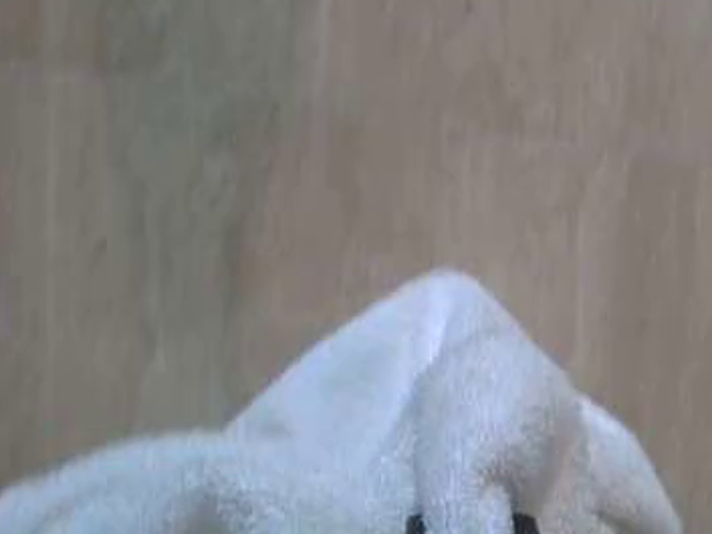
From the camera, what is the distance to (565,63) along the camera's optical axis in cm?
30.5

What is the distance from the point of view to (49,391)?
13.52 inches

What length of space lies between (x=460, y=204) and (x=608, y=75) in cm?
8.4

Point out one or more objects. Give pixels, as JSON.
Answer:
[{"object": "towel", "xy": [291, 512]}]

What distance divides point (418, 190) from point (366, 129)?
0.033 metres

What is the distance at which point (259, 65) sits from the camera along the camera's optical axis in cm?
31.8

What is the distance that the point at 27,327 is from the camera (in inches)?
13.44

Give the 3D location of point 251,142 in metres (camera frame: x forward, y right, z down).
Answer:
(0.322, -0.049, -0.044)

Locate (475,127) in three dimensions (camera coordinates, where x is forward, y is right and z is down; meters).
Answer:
(0.311, 0.057, -0.050)

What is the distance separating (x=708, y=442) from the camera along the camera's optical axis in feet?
1.042

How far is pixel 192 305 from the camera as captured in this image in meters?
0.332

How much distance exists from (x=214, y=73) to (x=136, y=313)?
0.315 ft

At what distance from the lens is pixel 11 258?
33.9 centimetres

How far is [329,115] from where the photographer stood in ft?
1.040

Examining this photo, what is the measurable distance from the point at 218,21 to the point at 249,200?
0.063 metres
